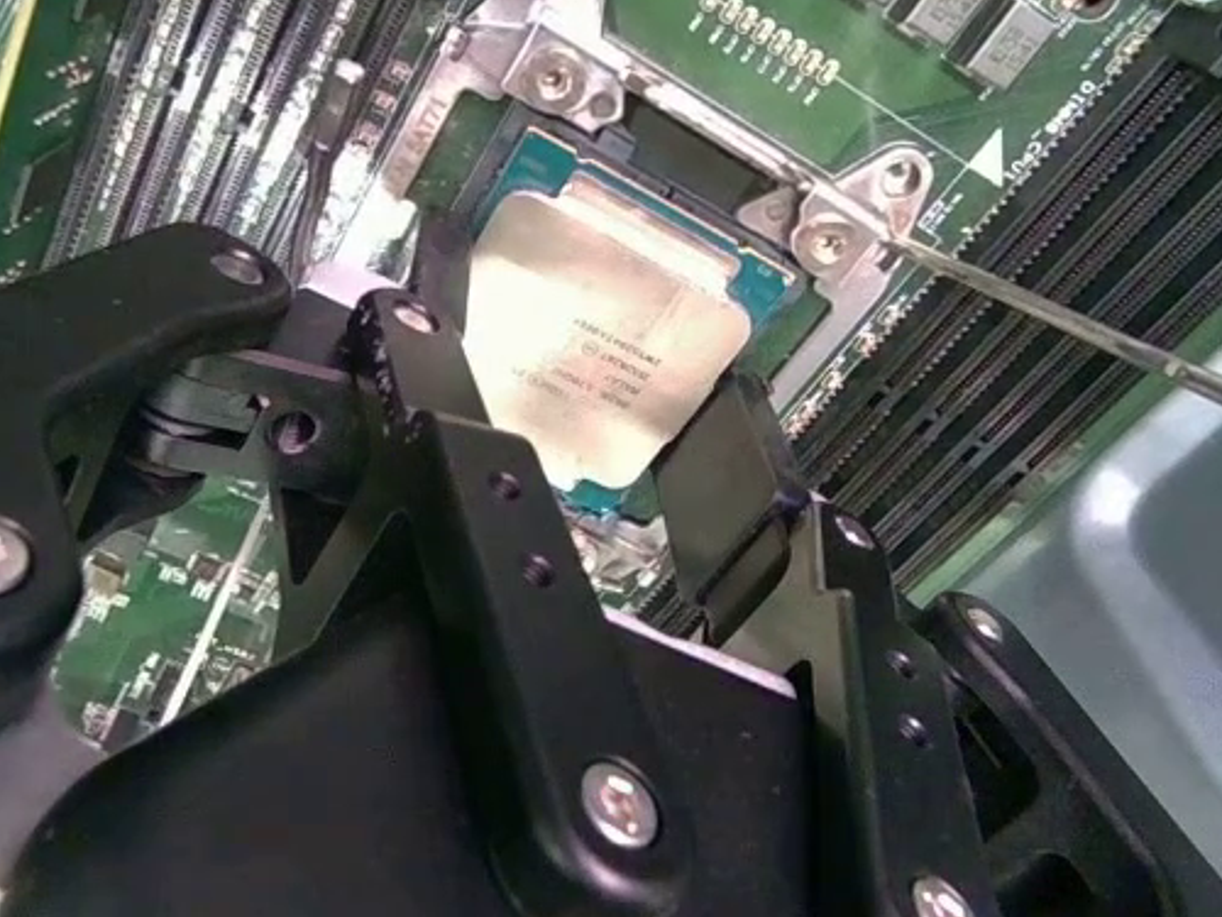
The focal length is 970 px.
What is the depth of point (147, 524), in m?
0.182
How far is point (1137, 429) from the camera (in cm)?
16.3
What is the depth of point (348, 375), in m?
0.109
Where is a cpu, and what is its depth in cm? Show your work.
Pixel: (597, 331)
Endpoints: (472, 258), (704, 395)
Apparent size = √((704 - 472)² + (395 - 258)²) = 269 px
Real size ≈ 4.1 cm
Distance from the camera = focal length · real size / apparent size = 970 · 4.1 / 269 = 14.8 cm
